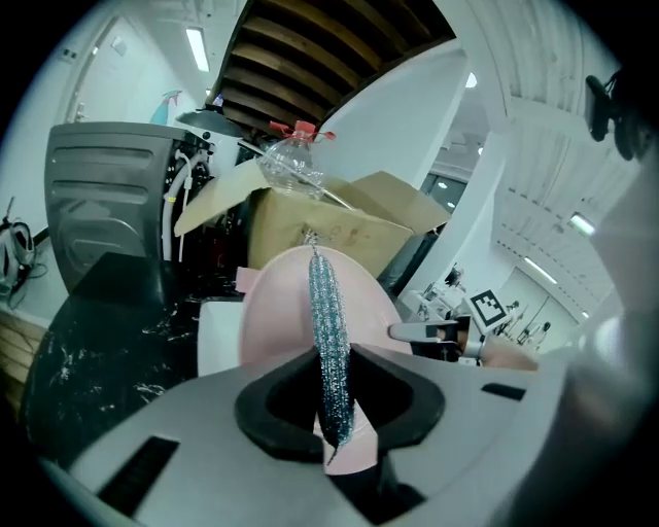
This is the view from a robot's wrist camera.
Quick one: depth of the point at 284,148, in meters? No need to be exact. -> Depth: 0.40 meters.
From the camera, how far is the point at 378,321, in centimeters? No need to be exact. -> I'd estimate 24 centimeters.
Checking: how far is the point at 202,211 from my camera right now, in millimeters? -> About 288 millimeters from the camera.
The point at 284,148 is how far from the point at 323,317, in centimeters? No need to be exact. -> 52 centimeters
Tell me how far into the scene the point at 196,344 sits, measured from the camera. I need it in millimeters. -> Roughly 174 millimeters.
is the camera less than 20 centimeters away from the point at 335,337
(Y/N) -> Y
